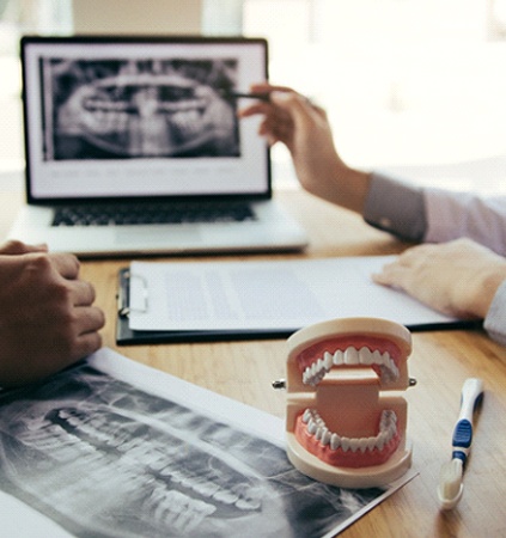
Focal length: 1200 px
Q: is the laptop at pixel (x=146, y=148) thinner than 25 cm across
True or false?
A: false
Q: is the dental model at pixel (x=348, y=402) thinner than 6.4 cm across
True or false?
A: false
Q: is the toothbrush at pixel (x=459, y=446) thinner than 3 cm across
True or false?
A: true
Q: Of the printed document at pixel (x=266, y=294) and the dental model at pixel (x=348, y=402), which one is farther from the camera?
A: the printed document
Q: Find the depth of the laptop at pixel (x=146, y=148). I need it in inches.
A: 58.6 in
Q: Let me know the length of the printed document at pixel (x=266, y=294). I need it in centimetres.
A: 30.7 cm
